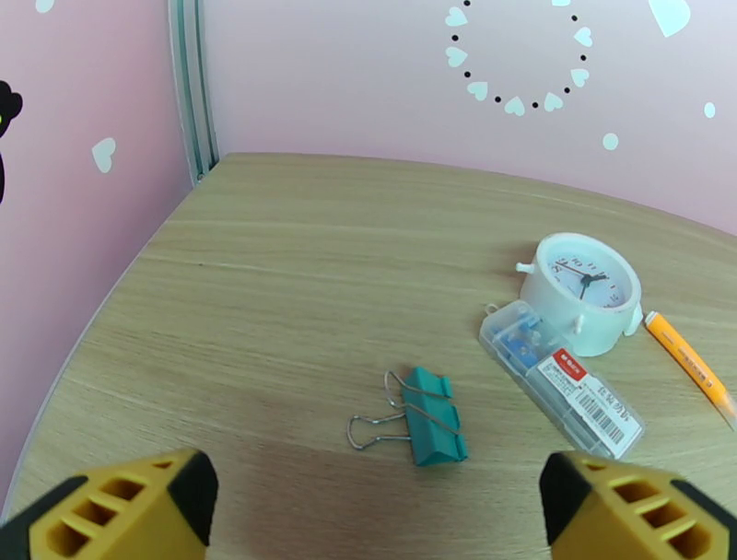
If the image is covered over from the bottom upward, is the white alarm clock at pixel column 581, row 286 hidden before the teal binder clip at pixel column 433, row 423?
no
Which edge should a side-to-side scan start from, left or right, if the teal binder clip at pixel column 433, row 423 is meant to come ahead of the orange pen at pixel column 661, row 329?
left
Suppose the orange pen at pixel column 661, row 329 is dragged straight away from the teal binder clip at pixel column 433, row 423. Which way does it move in the camera's view, left or right?
right
